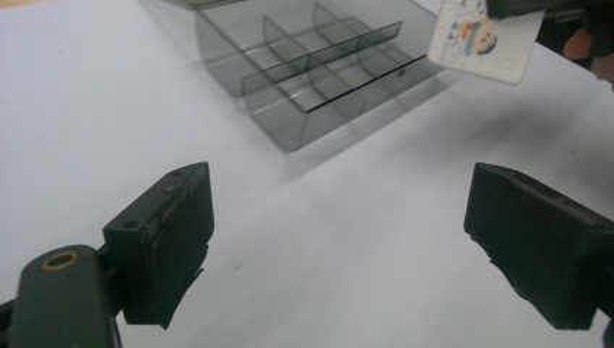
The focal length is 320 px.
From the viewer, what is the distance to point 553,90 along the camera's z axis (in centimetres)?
32.5

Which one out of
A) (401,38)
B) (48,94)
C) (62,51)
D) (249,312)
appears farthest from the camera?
(401,38)

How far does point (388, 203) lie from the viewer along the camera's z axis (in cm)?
20.3

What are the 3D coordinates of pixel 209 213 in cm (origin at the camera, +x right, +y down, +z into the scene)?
(-2.9, 1.2, 9.4)

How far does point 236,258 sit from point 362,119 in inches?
5.62

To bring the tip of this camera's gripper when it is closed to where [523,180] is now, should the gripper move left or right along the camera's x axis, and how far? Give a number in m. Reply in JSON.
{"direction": "right", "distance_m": 0.049}

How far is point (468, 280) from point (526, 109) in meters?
0.203

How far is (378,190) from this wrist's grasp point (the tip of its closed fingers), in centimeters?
10.2

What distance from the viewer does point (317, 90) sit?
25.0 centimetres

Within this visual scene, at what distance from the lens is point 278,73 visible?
0.229 meters

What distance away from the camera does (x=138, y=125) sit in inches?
8.08

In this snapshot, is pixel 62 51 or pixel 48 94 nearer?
pixel 48 94

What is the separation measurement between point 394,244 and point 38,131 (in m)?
0.226

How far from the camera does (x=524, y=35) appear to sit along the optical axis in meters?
0.176

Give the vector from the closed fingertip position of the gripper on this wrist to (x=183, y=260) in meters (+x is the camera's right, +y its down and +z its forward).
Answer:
(-0.040, 0.014, -0.036)

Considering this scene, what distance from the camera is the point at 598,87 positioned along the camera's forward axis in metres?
0.346

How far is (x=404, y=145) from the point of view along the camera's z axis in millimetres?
236

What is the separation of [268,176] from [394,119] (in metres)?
0.117

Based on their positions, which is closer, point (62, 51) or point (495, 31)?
point (495, 31)

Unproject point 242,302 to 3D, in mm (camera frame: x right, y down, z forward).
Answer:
(-32, 63, 154)

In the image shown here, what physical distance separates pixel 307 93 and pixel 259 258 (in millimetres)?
136

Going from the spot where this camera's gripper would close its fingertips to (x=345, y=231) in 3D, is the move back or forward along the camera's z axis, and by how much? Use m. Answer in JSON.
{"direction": "forward", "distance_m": 0.073}

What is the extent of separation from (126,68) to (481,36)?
24.2cm

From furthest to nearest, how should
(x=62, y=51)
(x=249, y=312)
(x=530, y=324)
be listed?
(x=62, y=51) > (x=530, y=324) > (x=249, y=312)

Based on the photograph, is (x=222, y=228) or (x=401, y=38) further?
(x=401, y=38)

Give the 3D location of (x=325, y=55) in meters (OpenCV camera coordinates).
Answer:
(0.014, -0.095, 0.253)

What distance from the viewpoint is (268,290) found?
6.28 inches
